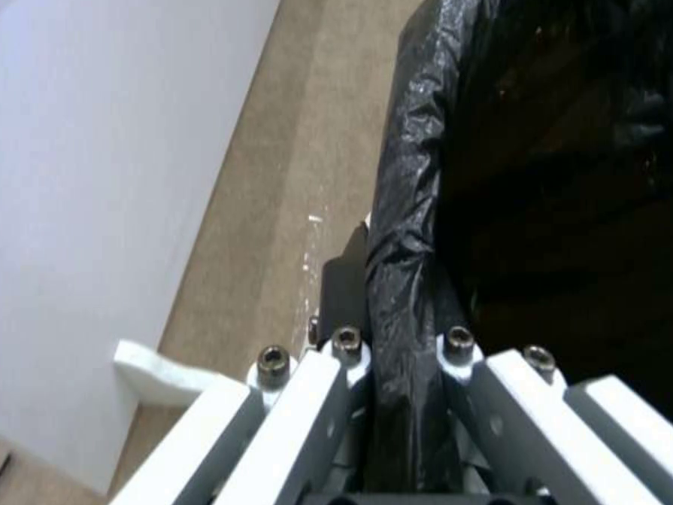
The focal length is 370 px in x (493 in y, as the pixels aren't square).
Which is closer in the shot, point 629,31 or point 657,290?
point 629,31

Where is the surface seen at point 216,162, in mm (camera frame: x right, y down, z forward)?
(-239, -136, 748)

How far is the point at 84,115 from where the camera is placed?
41.7 cm

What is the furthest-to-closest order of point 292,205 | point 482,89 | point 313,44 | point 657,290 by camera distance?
point 313,44 > point 292,205 > point 657,290 > point 482,89

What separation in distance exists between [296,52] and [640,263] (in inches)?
37.25

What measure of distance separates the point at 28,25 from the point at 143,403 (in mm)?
378

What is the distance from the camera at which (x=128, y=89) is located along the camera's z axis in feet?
1.592

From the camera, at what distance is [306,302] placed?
0.619 metres

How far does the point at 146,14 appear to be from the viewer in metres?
0.516

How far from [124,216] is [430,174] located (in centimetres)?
48.7

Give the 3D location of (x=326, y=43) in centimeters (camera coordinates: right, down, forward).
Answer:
(-2.5, -43.3, 101.8)

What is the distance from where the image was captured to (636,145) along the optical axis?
0.181m

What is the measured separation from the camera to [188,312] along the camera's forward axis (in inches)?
24.42

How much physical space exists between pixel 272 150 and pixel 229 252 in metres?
0.219

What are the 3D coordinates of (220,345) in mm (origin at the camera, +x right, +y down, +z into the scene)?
(-183, 111, 589)

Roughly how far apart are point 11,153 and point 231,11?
1.811 feet

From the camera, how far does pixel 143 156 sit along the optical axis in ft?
1.715

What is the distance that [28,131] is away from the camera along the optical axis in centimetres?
35.5

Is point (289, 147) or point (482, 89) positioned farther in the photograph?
point (289, 147)

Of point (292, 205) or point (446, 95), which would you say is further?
point (292, 205)

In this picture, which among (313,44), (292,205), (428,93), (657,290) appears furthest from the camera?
(313,44)

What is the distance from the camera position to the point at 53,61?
0.376 m

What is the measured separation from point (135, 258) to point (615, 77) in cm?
53.9
